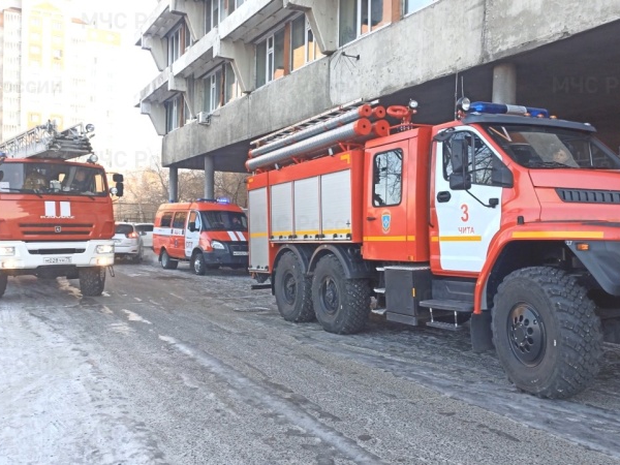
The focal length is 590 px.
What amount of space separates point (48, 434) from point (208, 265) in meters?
13.5

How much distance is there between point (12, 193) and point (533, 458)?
10119 millimetres

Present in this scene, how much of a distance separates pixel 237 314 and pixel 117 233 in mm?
13222

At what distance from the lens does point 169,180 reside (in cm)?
3112

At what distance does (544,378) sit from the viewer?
4.81 m

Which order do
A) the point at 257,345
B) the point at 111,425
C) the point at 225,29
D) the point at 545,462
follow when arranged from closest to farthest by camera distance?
the point at 545,462, the point at 111,425, the point at 257,345, the point at 225,29

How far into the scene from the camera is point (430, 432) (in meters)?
4.22

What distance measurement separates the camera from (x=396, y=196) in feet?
23.2

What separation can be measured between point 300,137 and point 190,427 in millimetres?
5535

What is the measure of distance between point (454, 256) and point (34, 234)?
798 centimetres

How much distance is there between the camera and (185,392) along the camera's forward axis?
530 centimetres

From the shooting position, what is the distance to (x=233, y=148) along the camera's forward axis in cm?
2367

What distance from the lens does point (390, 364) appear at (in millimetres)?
6322

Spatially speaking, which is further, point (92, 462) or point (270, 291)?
point (270, 291)

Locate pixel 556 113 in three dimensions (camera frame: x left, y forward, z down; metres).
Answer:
(-6.71, 15.79, -3.25)

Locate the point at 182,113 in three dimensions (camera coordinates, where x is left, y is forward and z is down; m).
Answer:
(6.53, 30.54, -6.12)

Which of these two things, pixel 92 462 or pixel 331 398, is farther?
pixel 331 398

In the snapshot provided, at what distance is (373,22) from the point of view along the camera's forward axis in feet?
49.0

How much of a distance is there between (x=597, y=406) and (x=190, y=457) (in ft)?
10.7

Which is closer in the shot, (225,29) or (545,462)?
(545,462)

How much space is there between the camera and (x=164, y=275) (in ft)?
58.4

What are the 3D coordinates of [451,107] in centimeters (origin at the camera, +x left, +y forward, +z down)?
(-366, 1516, -323)

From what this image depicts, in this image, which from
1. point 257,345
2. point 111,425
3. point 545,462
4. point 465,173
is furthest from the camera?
point 257,345
